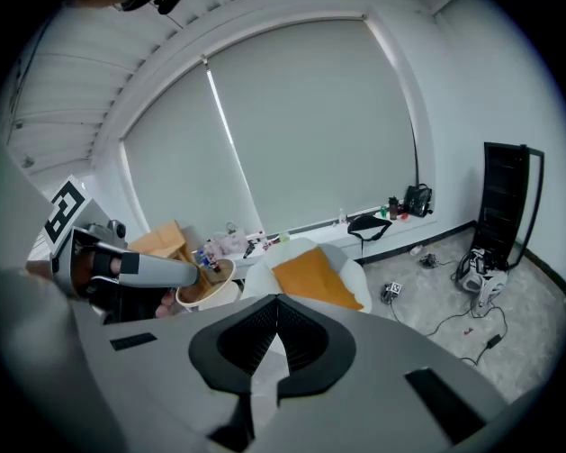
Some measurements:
Can you estimate how far the surface at 299,302 is from the cushion at 316,277?
=> about 78 cm
Between the surface at 176,203 and the surface at 241,285, what's the distance?
=> about 129 cm
Tell me which of the cushion at 316,277 and the surface at 303,168 sits nearer to the lens.
=> the cushion at 316,277
